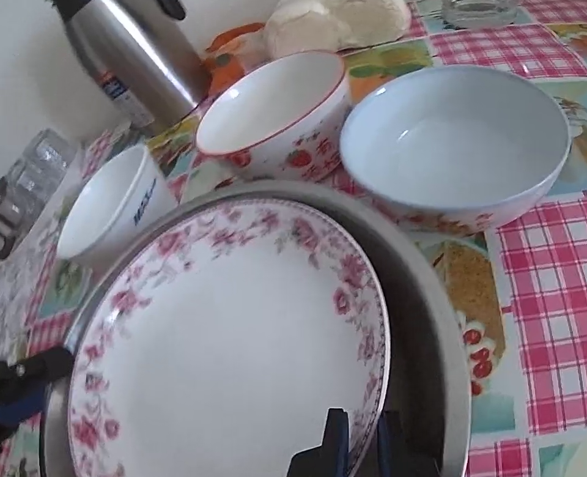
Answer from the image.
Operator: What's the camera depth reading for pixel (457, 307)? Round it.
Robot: 17 centimeters or so.
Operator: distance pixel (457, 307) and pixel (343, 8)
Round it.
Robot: Somewhere around 31 centimeters.
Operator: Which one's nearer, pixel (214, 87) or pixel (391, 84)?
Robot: That's pixel (391, 84).
